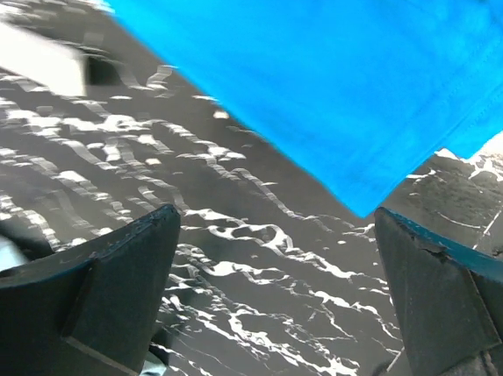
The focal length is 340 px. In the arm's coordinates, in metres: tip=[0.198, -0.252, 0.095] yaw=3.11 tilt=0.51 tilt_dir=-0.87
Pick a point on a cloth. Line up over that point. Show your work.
Cloth: at (366, 64)
Going straight down, the gripper lands at: (326, 139)
Offset right in the picture: about 0.019 m
Offset up in the picture: about 0.050 m
Picture right, in the arm's axes = (cos(yaw), sin(yaw)) = (cos(3.11), sin(3.11)) = (-1.000, 0.032)
Picture up, in the arm's axes = (-sin(yaw), cos(yaw)) = (-0.032, -1.000)
Move = offset right * picture right + offset up * picture up = 0.019 * (-1.000, 0.032) + 0.050 * (-0.032, -1.000) = (-0.021, -0.049) m
Target = tip + move = (0.198, -0.252) + (-0.021, -0.049) = (0.177, -0.301) m
Distance to move = sqrt((-0.021)^2 + (-0.049)^2) = 0.053 m
Lined up before the move (within 0.02 m)? 0.053 >= 0.02, so no
